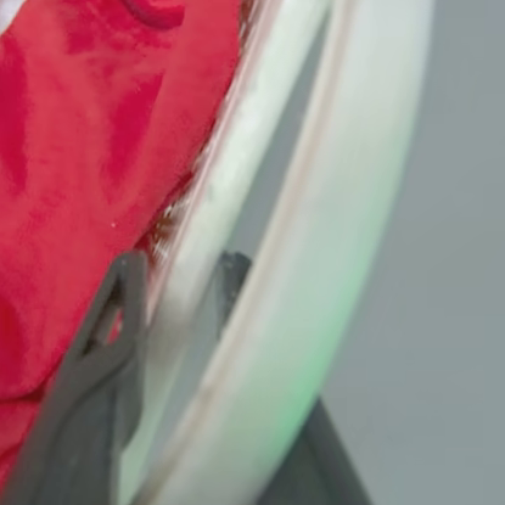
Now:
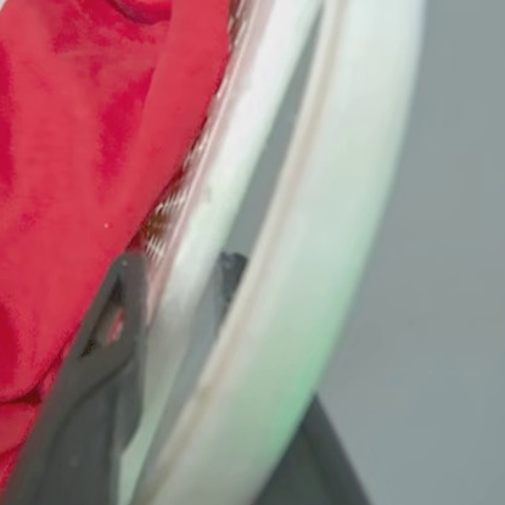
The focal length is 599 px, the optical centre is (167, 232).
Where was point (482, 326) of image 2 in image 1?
out of view
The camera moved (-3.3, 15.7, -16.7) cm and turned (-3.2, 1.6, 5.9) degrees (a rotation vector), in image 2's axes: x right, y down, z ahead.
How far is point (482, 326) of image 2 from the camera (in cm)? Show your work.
Match in image 1: out of view, so can't triangulate
Estimated depth ≈ 38.3 cm
